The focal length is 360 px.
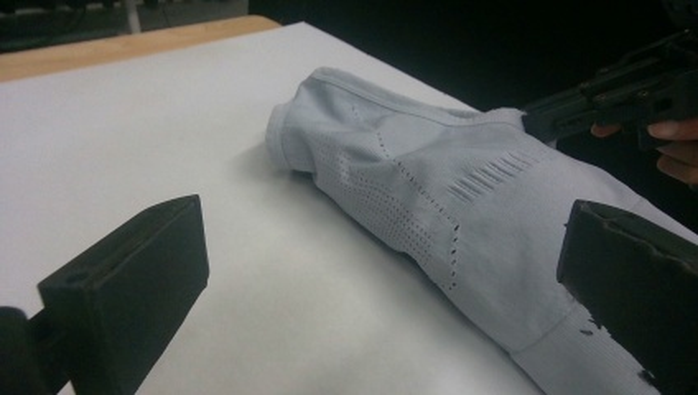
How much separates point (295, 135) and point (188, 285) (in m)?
0.185

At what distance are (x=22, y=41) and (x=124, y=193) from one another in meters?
1.853

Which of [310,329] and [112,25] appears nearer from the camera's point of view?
[310,329]

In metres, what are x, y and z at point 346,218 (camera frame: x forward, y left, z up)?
(0.272, 0.002, -0.015)

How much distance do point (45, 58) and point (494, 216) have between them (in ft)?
1.554

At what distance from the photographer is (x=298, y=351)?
7.66 inches

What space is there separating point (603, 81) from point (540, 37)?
1.274ft

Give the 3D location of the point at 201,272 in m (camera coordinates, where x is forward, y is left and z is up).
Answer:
(0.084, 0.035, -0.017)

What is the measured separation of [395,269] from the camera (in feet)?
0.812

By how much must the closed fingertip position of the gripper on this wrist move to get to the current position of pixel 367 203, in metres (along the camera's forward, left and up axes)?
(0.127, -0.003, 0.004)

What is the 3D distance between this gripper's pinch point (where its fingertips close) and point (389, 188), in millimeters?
117

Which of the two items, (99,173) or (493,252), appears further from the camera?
(99,173)

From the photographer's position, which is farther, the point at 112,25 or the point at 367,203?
the point at 112,25

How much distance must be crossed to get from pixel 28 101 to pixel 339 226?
28.3 centimetres

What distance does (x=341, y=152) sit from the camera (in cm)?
24.2

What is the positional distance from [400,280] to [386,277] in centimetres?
1.0

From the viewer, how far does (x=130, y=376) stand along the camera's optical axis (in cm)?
6.2

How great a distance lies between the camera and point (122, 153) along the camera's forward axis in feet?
0.899

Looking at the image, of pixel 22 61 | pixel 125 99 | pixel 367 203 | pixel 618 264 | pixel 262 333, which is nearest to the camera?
pixel 618 264

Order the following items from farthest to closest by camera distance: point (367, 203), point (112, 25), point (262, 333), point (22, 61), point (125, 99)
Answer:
point (112, 25)
point (22, 61)
point (125, 99)
point (367, 203)
point (262, 333)

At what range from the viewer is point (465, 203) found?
0.208m

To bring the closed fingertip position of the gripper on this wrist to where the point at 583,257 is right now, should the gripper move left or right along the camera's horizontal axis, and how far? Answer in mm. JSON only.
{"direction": "right", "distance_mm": 43}

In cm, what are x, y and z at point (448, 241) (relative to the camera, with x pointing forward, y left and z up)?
(21.0, -5.8, -2.5)

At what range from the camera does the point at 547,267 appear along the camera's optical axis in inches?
7.31

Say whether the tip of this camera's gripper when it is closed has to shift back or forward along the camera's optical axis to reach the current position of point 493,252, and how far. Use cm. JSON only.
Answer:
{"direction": "forward", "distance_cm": 8.5}

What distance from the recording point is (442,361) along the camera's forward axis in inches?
8.16

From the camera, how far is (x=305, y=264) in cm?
23.6
